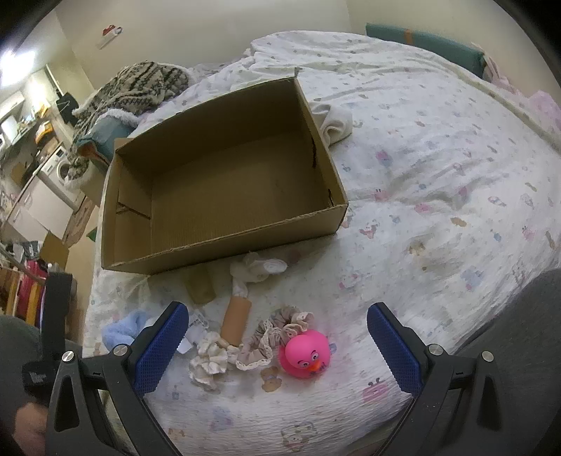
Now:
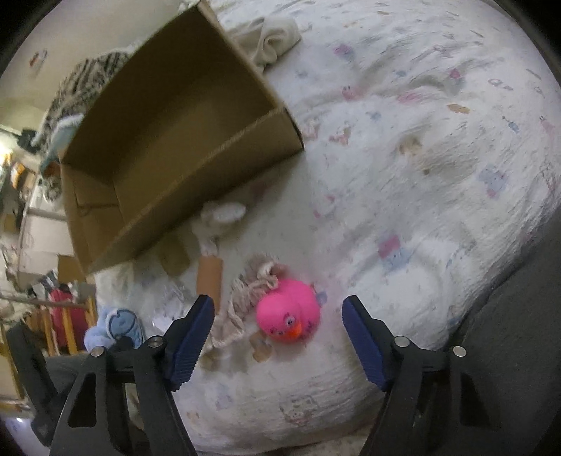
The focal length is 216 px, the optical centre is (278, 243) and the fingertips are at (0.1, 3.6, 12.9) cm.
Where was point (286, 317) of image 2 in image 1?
[313, 353]
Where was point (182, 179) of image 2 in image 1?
[246, 231]
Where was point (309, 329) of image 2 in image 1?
[321, 369]
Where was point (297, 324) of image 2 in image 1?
[318, 360]
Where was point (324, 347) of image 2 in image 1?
[330, 384]
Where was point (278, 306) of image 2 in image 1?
[307, 344]
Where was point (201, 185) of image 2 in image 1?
[254, 239]
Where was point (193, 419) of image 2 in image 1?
[176, 436]
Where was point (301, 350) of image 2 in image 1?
[309, 385]
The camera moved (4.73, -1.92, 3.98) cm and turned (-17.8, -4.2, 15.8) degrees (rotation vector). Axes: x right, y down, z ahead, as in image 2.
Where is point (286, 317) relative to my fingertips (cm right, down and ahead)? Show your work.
Match in image 1: (313, 353)
Lens distortion: too large to triangulate
Depth by eye ≈ 11.9 cm
Right of the camera ≈ 0.5 cm
Down from the camera ≈ 4.3 cm
From the fingertips = (right, down, depth) - fingertips = (0.5, 4.3, 11.9) - (0.1, 3.6, 12.9) = (0.4, 0.7, -1.0) cm
Would the fingertips close on that exact spot? yes
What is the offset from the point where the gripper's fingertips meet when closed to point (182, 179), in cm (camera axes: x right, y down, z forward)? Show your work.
Match in image 1: (246, 231)
Lens distortion: too large to triangulate
Depth by eye ≈ 12.5 cm
Right of the camera ≈ -6.2 cm
Down from the camera ≈ -4.1 cm
From the fingertips = (right, down, depth) - fingertips = (-6.2, -4.1, 12.5) - (0.1, 3.6, 12.9) = (-6.3, -7.7, -0.4) cm
Would the fingertips close on that exact spot? no
